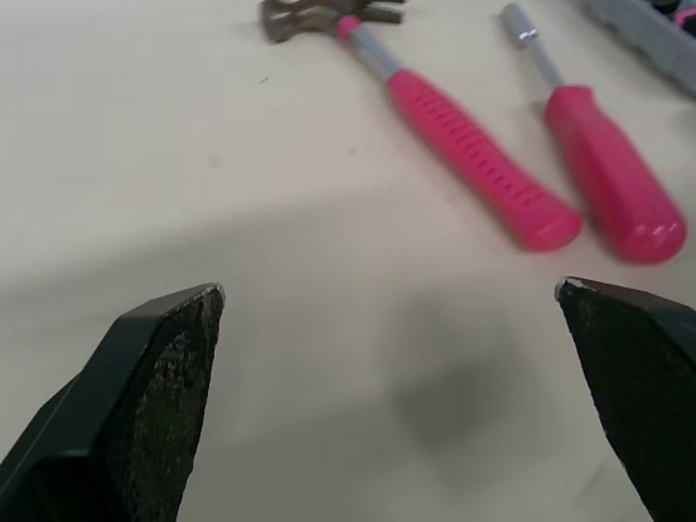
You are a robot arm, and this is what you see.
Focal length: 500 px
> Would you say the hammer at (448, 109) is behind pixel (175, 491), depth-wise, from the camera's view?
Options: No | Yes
Yes
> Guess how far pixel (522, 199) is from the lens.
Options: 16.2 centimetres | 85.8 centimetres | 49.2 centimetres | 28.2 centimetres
16.2 centimetres
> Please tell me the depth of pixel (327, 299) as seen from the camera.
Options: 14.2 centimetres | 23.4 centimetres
14.2 centimetres
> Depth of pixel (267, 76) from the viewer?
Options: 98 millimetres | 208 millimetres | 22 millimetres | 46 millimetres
208 millimetres
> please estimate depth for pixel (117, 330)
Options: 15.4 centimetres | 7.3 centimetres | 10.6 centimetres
7.3 centimetres
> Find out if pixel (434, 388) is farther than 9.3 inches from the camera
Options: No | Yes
No
